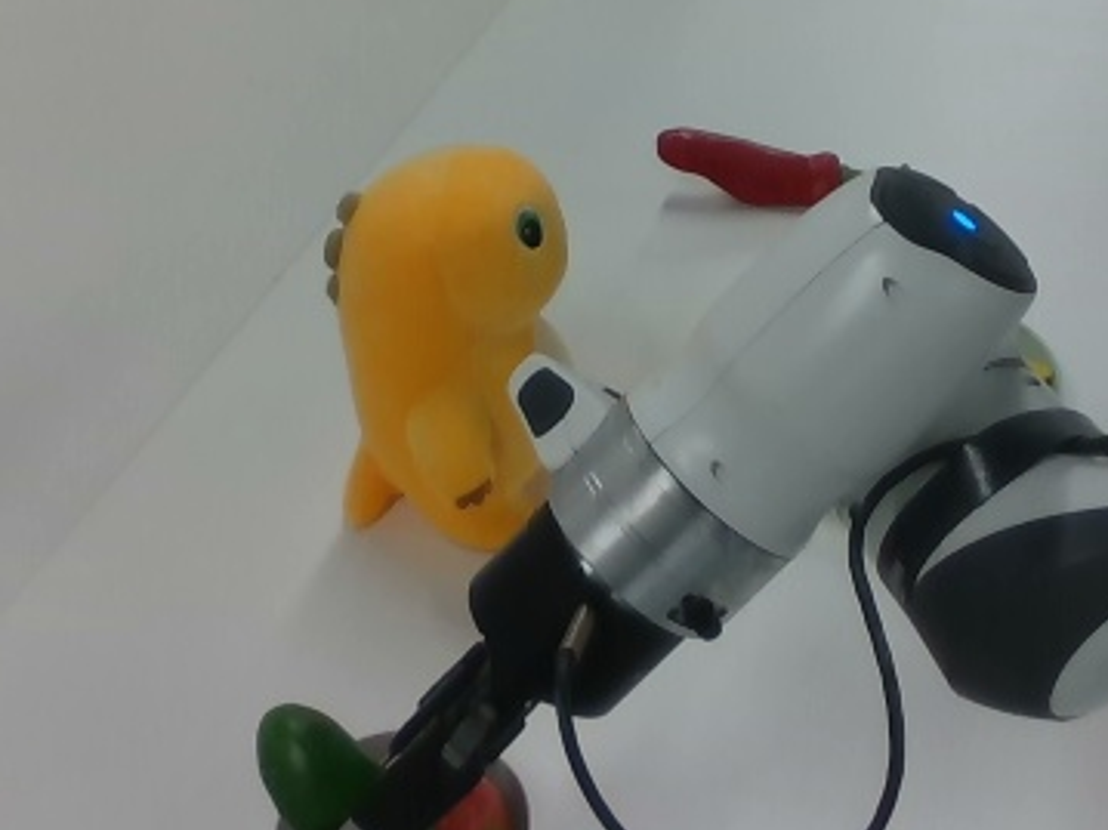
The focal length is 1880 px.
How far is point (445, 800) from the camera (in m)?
0.67
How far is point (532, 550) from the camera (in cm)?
69.3
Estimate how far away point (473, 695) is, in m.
0.69
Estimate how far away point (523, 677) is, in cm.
68.8
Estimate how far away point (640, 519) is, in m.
0.66
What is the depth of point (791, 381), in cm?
63.9
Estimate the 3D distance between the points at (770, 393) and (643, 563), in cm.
7.6
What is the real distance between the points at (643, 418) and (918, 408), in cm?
9.6
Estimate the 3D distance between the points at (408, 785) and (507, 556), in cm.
9.1
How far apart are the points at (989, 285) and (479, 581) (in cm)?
21.9
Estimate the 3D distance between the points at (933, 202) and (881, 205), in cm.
2.0
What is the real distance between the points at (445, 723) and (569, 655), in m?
0.05
